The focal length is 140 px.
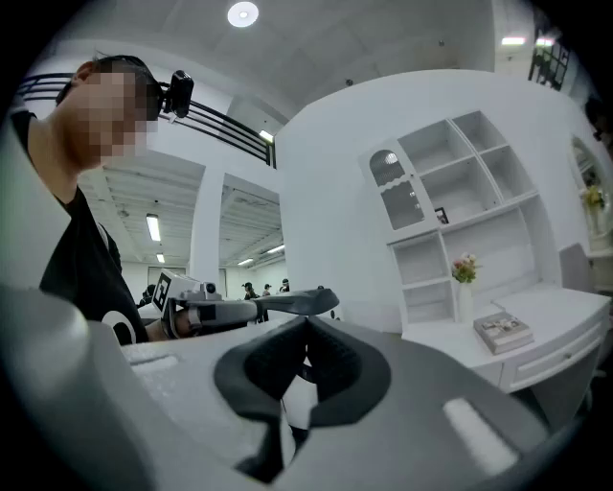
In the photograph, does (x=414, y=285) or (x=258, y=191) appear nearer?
(x=414, y=285)

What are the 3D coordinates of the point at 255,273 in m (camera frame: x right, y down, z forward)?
(-2.146, 1.265, 5.752)

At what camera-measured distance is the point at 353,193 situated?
48.09 inches

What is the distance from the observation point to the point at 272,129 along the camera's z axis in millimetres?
3427

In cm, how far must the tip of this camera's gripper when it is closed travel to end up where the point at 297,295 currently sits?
75.5

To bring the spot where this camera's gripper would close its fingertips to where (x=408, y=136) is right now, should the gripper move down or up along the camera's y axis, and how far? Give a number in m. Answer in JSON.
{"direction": "up", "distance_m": 0.763}

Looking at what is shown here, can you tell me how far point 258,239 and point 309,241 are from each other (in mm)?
2768

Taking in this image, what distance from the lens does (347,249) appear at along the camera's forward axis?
1.224m

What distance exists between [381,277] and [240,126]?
2963 mm

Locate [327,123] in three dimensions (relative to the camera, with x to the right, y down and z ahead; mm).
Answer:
(255, -1522, 1516)

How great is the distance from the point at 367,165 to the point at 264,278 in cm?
537.4

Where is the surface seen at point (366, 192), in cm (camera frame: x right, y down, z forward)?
(50.6, -43.5, 114.5)

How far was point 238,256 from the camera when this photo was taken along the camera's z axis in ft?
16.478

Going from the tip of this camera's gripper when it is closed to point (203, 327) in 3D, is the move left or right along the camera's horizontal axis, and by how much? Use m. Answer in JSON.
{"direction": "left", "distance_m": 0.136}

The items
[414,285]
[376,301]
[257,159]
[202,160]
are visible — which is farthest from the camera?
[257,159]

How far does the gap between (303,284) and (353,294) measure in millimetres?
563

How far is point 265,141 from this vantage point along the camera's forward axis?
7.657ft

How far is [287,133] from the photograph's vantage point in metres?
2.060

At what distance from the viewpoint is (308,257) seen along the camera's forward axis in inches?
58.59

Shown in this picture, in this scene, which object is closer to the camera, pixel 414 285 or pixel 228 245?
pixel 414 285

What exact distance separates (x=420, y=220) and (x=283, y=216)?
1498 mm

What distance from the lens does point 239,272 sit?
5.637m

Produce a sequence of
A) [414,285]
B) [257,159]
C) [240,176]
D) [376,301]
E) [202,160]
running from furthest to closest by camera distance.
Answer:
[257,159] > [240,176] > [202,160] > [376,301] > [414,285]

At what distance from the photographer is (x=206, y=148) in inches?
49.07

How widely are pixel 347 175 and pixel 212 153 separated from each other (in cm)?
148.1

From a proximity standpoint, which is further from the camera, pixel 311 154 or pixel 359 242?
pixel 311 154

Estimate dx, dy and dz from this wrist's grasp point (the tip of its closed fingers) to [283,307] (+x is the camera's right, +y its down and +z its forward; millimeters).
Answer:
(-118, 297, 642)
